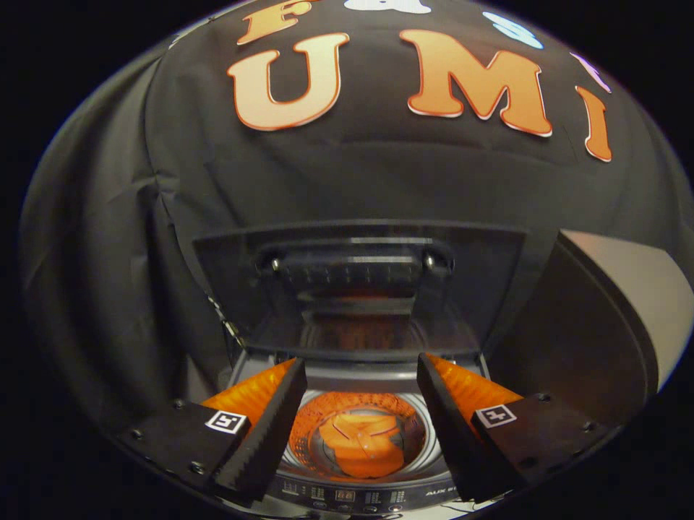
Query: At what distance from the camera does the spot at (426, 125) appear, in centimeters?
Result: 41.4cm
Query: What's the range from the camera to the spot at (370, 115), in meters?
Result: 0.425m
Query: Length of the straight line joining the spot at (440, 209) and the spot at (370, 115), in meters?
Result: 0.313m
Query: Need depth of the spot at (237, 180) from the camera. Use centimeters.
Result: 58.3cm
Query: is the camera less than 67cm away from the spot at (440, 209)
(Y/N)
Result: Y
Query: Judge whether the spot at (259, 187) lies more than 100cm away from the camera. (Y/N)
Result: N
